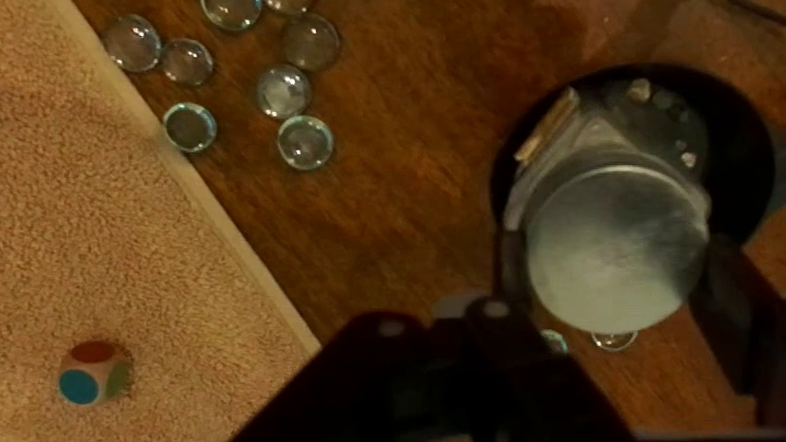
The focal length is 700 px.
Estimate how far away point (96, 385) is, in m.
0.27
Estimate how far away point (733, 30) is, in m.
0.25
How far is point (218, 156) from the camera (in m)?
0.27
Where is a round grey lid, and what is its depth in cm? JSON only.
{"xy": [616, 211], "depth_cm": 15.9}
